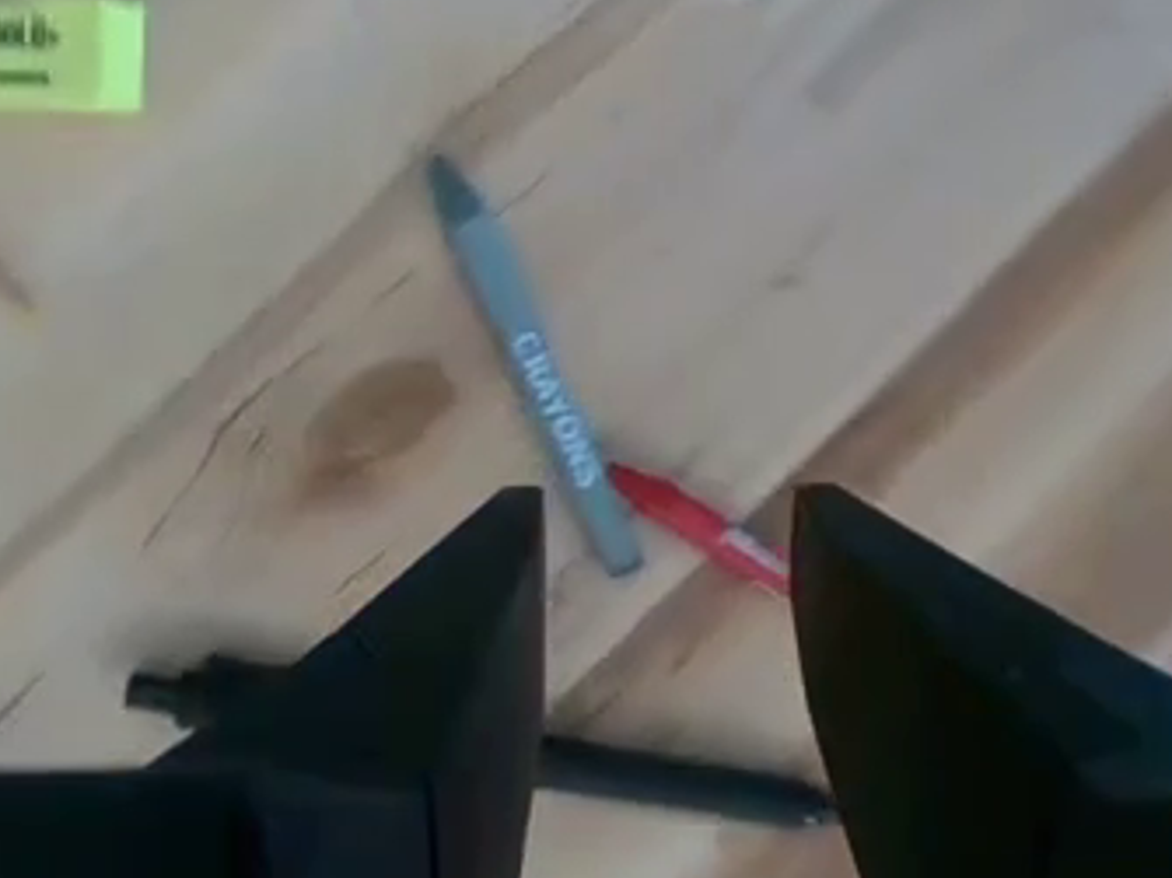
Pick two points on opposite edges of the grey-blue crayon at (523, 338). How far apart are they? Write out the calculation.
Real span ≈ 9.1 cm
Endpoints: (440, 159), (632, 571)
Span in pixels = √((632 - 440)² + (571 - 159)²) = 455 px
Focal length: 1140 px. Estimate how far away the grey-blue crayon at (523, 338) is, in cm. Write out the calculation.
Depth = focal length × real span / span in pixels = 1140 × 9.1 / 455 = 22.8 cm
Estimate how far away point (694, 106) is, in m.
0.23
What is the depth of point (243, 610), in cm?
21.3
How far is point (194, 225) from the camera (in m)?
0.21
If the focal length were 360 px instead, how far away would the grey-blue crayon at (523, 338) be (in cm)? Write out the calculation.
Depth = focal length × real span / span in pixels = 360 × 9.1 / 455 = 7.2 cm
